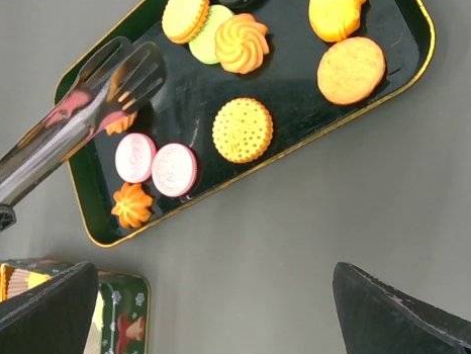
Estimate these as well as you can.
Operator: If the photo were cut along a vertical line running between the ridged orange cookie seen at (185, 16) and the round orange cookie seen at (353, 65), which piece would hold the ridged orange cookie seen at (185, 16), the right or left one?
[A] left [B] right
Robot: A
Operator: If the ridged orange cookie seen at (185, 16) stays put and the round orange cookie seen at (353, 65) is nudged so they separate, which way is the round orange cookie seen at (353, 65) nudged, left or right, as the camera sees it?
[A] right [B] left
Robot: A
